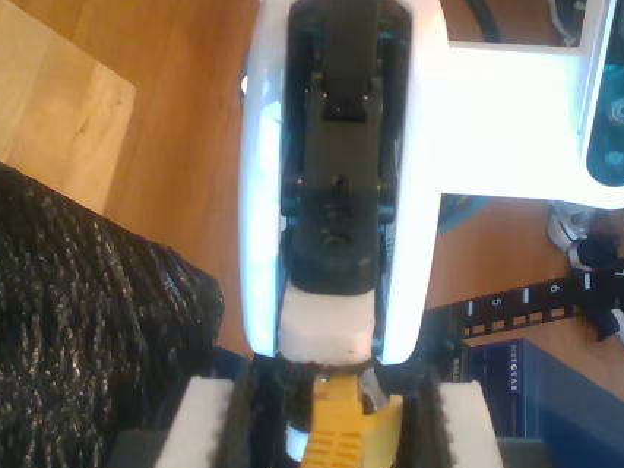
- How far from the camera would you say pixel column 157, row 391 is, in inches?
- 24.3 in
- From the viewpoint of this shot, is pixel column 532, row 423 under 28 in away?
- yes
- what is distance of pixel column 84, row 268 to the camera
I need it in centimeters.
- 58.8 cm
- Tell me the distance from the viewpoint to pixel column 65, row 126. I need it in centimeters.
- 71.9 cm
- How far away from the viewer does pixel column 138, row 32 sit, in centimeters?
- 187.1 cm
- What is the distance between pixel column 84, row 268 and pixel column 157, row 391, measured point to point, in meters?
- 0.100 m
